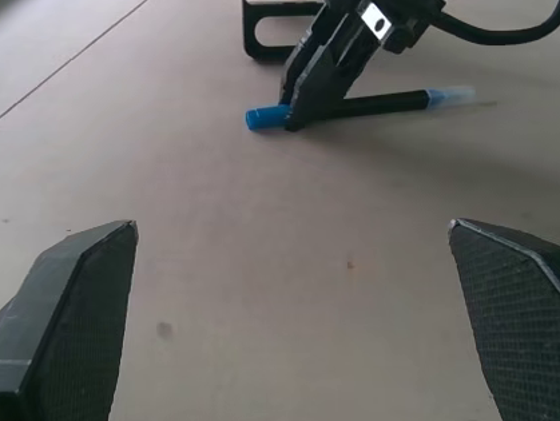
**Question:** Does the camera see the spot at pixel (259,10) at a greater distance than the spot at pixel (70,332)? Answer yes or no.
**Answer:** yes

**Question:** Does the camera see the spot at pixel (369,167) at a greater distance than the spot at pixel (52,332)? Answer yes or no.
**Answer:** yes

**Question:** Does the camera see the spot at pixel (115,126) at a greater distance than the spot at pixel (181,314)? Answer yes or no.
**Answer:** yes

**Question:** Give me the direct distance from the spot at pixel (52,332) to the spot at pixel (115,126). [centimetres]
**Answer:** 25.8

**Question:** I need the actual distance from the spot at pixel (259,10) to the spot at pixel (70,332), not the on-screen one. [centimetres]
**Answer:** 32.7

**Question:** What's the distance to the spot at pixel (215,114) from the camera position? [centimetres]
**Answer:** 31.5

**Question:** Judging from the image, how far is the spot at pixel (215,114) from the spot at pixel (369,167)? [centimetres]
**Answer:** 9.8

